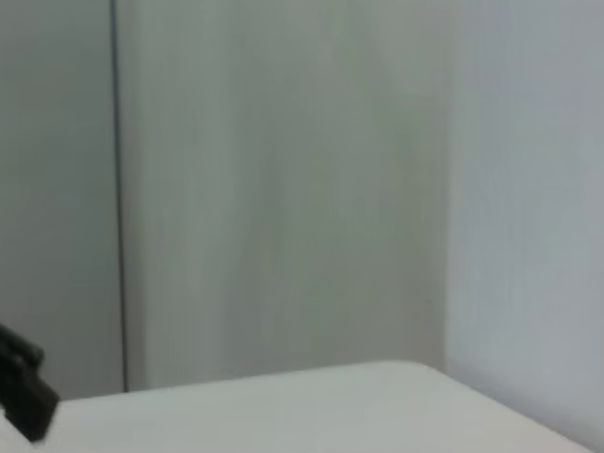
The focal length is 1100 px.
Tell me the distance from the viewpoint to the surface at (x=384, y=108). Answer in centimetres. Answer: 117.2
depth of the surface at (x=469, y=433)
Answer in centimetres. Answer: 79.6
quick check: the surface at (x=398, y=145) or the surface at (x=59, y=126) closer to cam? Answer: surface at (x=398, y=145)
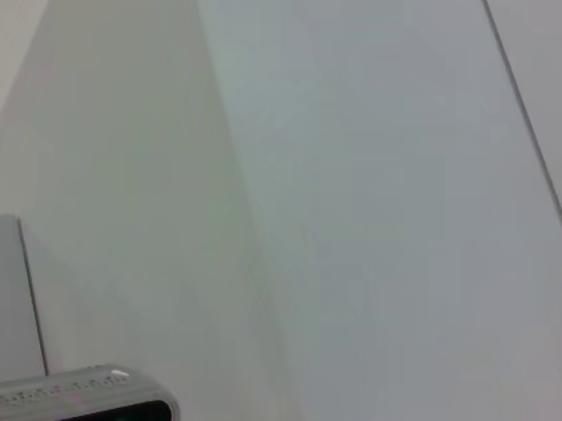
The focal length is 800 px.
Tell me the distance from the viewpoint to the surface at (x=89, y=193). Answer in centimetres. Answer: 159.3
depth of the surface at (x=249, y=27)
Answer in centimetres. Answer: 91.1
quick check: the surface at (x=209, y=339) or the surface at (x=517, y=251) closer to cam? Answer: surface at (x=517, y=251)
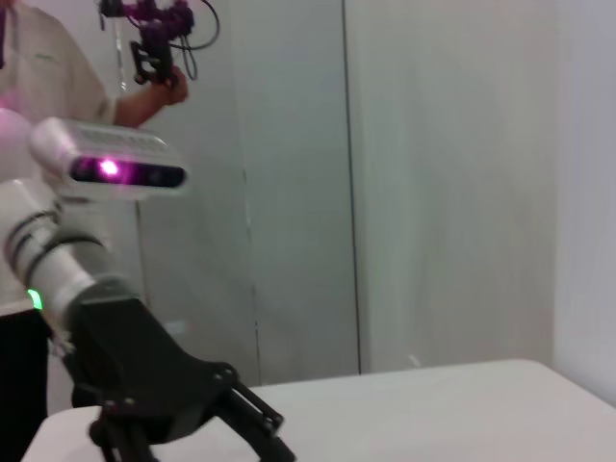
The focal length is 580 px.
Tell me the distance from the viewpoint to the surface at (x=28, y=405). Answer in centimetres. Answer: 113.4
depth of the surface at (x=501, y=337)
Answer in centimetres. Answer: 110.3
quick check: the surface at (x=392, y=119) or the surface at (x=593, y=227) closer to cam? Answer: surface at (x=593, y=227)
